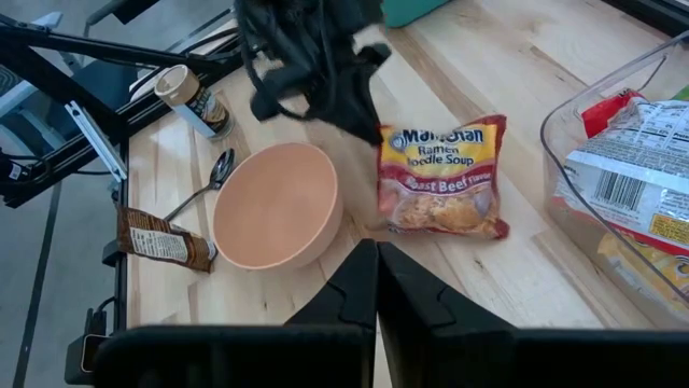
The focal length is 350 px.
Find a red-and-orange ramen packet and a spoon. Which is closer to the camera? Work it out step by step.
Red-and-orange ramen packet: pixel (438, 197), depth ≈ 32.7 cm
Spoon: pixel (223, 167), depth ≈ 50.0 cm
Comparison: 32.7 < 50.0
Answer: red-and-orange ramen packet
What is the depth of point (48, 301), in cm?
179.5
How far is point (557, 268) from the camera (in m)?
0.307
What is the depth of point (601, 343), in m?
0.034
